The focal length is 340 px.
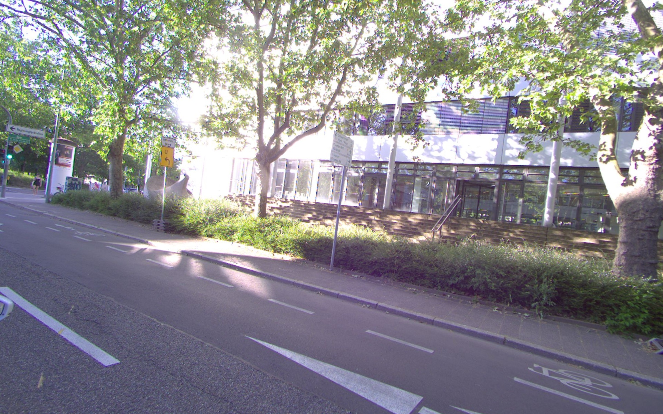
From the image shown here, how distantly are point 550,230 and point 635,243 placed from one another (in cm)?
827

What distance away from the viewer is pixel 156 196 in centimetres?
1547

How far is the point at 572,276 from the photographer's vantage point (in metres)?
6.74

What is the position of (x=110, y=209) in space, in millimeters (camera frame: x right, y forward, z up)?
(-10599, 16226, 286)

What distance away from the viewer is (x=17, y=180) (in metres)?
37.4

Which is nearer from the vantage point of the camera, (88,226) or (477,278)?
(477,278)

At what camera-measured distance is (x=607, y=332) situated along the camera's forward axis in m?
6.22

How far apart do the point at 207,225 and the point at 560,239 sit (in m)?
13.7

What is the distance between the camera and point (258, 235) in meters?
11.0

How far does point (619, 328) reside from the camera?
20.4 ft

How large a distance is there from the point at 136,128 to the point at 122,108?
820 centimetres

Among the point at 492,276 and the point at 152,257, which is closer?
the point at 492,276

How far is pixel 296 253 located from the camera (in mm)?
10311

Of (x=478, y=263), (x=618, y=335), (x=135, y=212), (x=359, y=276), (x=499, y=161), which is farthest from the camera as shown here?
(x=499, y=161)

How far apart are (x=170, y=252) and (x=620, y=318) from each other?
34.9ft

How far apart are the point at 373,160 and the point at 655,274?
58.0 ft

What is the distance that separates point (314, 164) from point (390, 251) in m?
18.9

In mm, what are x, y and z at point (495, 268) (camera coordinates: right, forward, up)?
(3622, 7626, -1119)

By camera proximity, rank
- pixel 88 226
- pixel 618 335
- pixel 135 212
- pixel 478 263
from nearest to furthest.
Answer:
pixel 618 335, pixel 478 263, pixel 88 226, pixel 135 212

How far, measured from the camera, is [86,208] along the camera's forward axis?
17250mm

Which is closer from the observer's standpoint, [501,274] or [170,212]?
[501,274]

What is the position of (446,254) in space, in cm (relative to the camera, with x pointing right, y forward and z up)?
(278, 834, -90)

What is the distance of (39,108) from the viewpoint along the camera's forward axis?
123 ft
